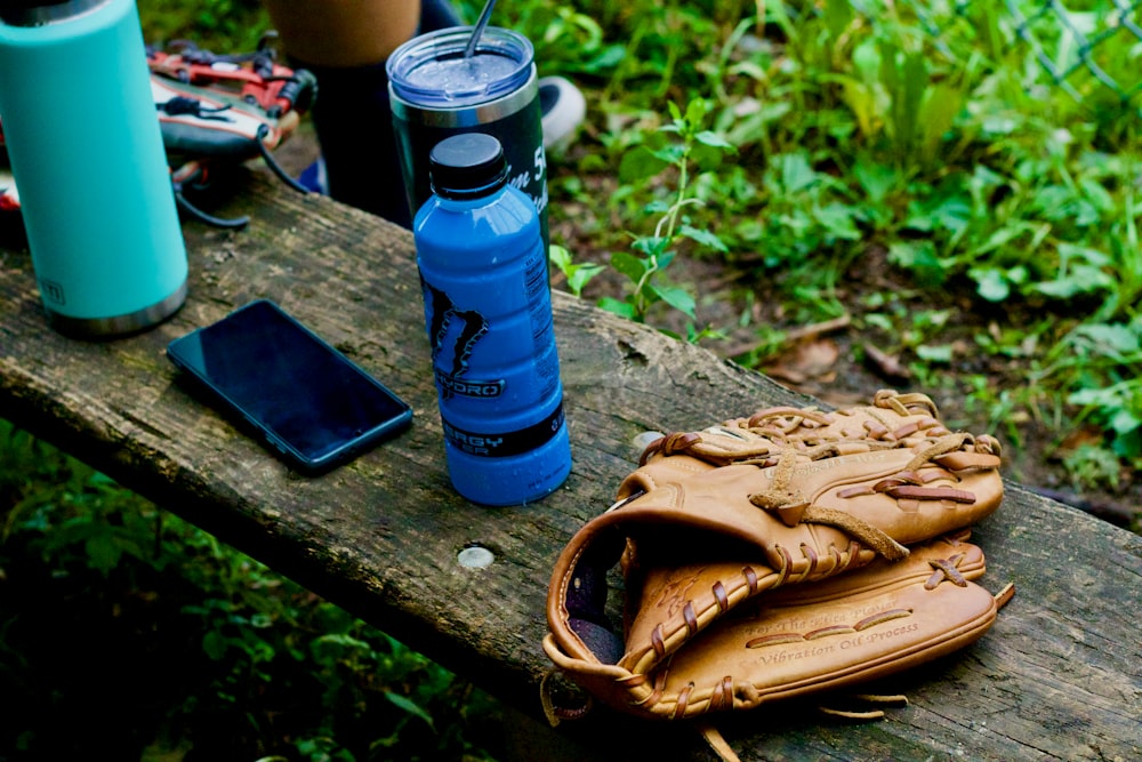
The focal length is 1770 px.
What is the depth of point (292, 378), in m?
1.078
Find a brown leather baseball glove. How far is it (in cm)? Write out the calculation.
Position in the image: (780, 559)
Endpoints: (544, 641), (999, 483)
Size in the image = sqrt((999 - 544)^2 + (641 - 483)^2) = 482 px
Physical size: about 24.3 cm
Depth = focal length * physical size / size in the image = 1770 * 24.3 / 482 = 89.2 cm
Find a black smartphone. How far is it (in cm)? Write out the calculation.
Position in the image: (290, 386)
Endpoints: (187, 334), (386, 436)
Size in the image = sqrt((386 - 187)^2 + (436 - 334)^2) = 224 px
Physical size: about 13.5 cm
Depth = focal length * physical size / size in the image = 1770 * 13.5 / 224 = 106.7 cm
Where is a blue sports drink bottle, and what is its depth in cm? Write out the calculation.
Position in the image: (491, 328)
Endpoints: (464, 136), (515, 503)
Size in the image = sqrt((515 - 464)^2 + (503 - 136)^2) = 371 px
Physical size: about 19.1 cm
Depth = focal length * physical size / size in the image = 1770 * 19.1 / 371 = 91.1 cm
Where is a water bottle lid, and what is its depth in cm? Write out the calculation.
Position in the image: (467, 166)
Endpoints: (428, 173), (505, 159)
Size in the image = sqrt((505 - 428)^2 + (173 - 159)^2) = 78 px
Physical size: about 3.8 cm
Depth = focal length * physical size / size in the image = 1770 * 3.8 / 78 = 86.2 cm
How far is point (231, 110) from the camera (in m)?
1.266
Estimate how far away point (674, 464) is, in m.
0.935
